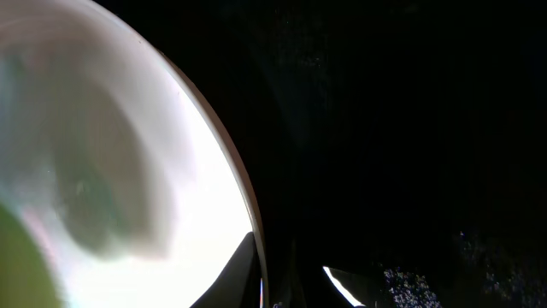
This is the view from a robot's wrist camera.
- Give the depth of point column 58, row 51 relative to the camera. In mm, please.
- 118 mm from the camera.
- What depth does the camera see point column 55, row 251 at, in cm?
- That's 14.8 cm.
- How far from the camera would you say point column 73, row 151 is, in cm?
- Point column 73, row 151 sits about 13.0 cm away.
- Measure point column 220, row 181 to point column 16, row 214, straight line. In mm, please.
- Roughly 128 mm in a straight line.
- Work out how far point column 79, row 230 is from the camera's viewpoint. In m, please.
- Somewhere near 0.140 m.
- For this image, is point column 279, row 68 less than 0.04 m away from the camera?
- No.
